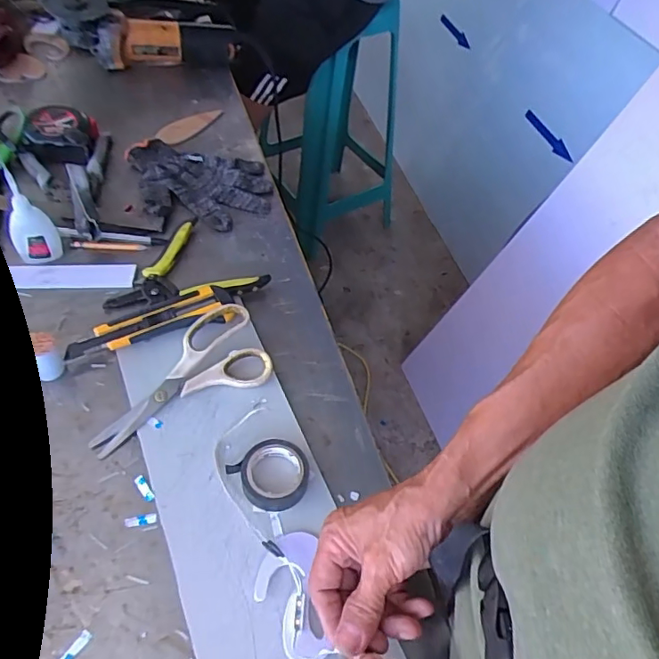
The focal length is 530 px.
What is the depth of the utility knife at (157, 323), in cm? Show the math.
Opposite edges: (64, 360), (226, 295)
Actual size parallel to the image plane ≈ 17.9 cm
Apparent size = √((226 − 64)² + (360 − 295)²) = 175 px
Depth = focal length × actual size / apparent size = 530 × 17.9 / 175 = 54.2 cm
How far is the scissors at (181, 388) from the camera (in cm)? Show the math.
Opposite edges: (88, 446), (271, 360)
Actual size parallel to the image plane ≈ 19.4 cm
Apparent size = √((271 − 88)² + (446 − 360)²) = 202 px
Depth = focal length × actual size / apparent size = 530 × 19.4 / 202 = 50.9 cm
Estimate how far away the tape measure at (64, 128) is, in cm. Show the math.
Opposite edges: (24, 124), (99, 131)
Actual size parallel to the image plane ≈ 9.9 cm
Apparent size = √((99 − 24)² + (131 − 124)²) = 75 px
Depth = focal length × actual size / apparent size = 530 × 9.9 / 75 = 70.0 cm
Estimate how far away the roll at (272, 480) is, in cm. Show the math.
Opposite edges: (245, 496), (305, 455)
Actual size parallel to the image plane ≈ 6.3 cm
Apparent size = √((305 − 245)² + (496 − 455)²) = 73 px
Depth = focal length × actual size / apparent size = 530 × 6.3 / 73 = 45.7 cm
